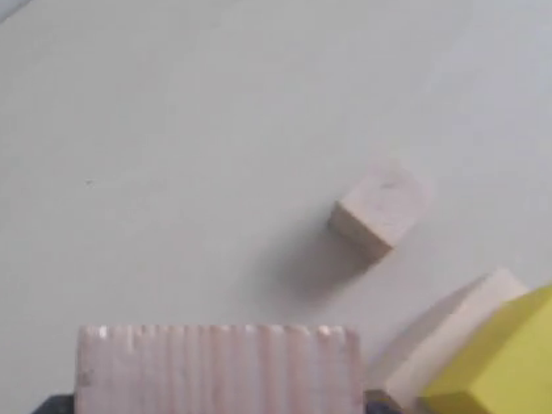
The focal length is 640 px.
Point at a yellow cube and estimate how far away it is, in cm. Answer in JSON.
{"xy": [540, 392], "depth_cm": 23.1}
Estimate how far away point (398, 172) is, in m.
0.355
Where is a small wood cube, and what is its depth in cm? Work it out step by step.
Position in the image: (388, 201)
Edges: (352, 239), (409, 174)
Size in pixels = √((409 − 352)² + (239 − 174)²) = 86 px
Physical size ≈ 4.7 cm
Depth = focal length × physical size ÷ size in pixels = 640 × 4.7 ÷ 86 = 35.0 cm
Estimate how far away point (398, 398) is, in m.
0.287
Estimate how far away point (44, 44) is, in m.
0.421
